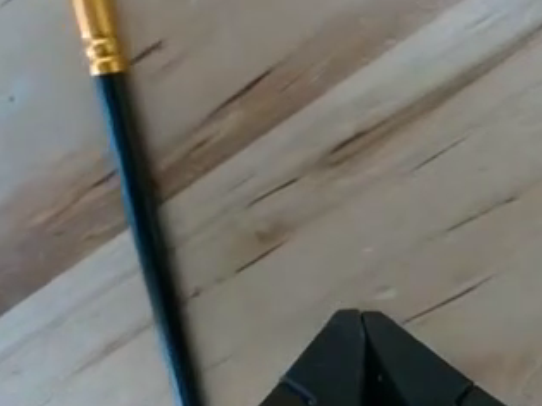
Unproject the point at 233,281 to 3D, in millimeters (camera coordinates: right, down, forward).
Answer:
(-6, 14, 96)

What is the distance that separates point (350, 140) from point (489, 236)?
0.029 metres

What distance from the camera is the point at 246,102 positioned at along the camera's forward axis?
88mm

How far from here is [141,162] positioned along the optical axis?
0.092 metres

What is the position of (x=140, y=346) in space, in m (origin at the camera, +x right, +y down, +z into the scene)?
(-0.023, 0.026, 0.100)

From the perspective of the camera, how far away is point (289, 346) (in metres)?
0.099

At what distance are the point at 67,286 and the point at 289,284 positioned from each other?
0.126 ft

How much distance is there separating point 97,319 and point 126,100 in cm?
3.9

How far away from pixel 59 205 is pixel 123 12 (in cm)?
3.3

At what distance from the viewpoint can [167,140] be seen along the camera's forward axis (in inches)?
3.57

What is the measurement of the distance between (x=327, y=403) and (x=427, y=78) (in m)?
0.051

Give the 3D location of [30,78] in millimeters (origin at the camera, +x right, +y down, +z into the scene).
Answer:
(-37, -19, 89)

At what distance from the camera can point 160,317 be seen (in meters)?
0.098

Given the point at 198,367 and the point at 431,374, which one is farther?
the point at 198,367

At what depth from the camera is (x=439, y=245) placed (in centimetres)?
9.3

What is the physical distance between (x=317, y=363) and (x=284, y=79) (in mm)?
43

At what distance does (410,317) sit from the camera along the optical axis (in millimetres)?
97

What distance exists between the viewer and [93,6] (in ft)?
0.282

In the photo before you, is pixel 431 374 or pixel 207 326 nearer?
pixel 431 374

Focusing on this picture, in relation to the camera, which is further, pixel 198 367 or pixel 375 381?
pixel 198 367

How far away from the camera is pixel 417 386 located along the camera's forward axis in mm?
69
